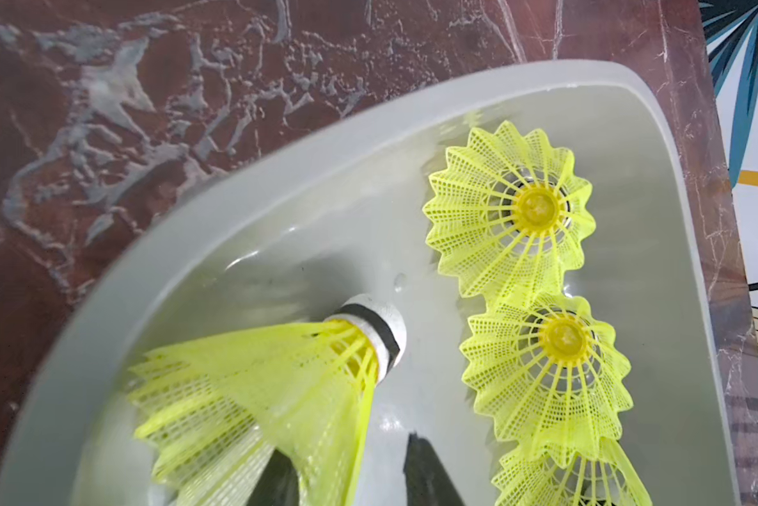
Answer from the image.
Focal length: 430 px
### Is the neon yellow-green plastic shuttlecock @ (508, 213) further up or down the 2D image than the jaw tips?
up

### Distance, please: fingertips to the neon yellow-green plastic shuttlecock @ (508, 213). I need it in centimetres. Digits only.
11.4

